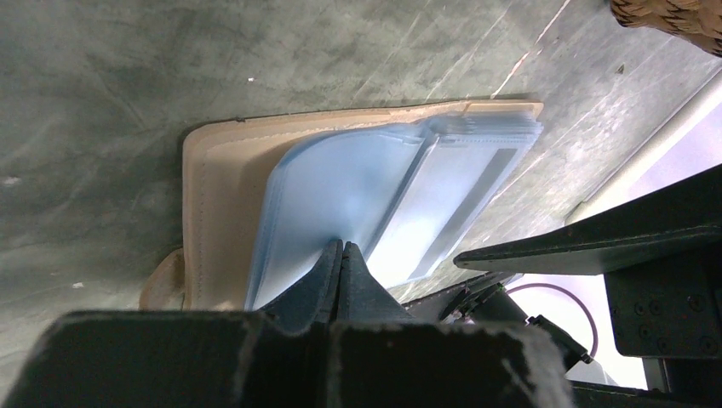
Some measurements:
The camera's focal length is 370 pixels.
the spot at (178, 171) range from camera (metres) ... 0.085
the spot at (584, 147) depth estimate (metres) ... 0.308
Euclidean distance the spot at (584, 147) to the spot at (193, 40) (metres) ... 0.327
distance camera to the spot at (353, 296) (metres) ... 0.089
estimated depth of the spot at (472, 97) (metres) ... 0.141
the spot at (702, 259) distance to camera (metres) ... 0.138
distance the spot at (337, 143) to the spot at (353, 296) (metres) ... 0.043
